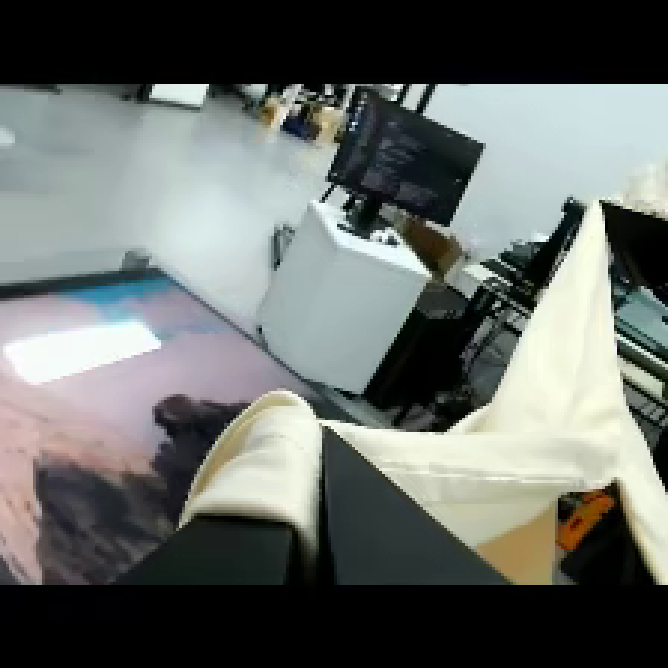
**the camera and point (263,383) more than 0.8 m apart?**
Yes.

